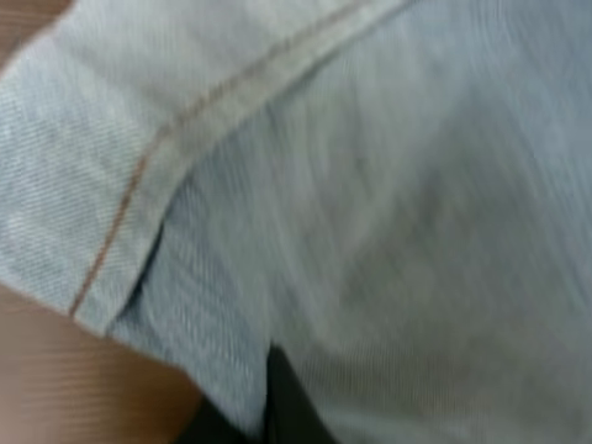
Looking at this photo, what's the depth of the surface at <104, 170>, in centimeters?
It's roughly 8.0 centimeters from the lens.
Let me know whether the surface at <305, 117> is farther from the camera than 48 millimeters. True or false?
True.
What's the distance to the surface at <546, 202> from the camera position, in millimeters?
About 121 millimeters from the camera.
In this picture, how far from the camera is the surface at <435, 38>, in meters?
Estimated at 0.103 meters.
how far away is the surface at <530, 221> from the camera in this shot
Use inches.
The depth is 4.7 inches.
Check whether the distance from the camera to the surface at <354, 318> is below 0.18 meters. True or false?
True.
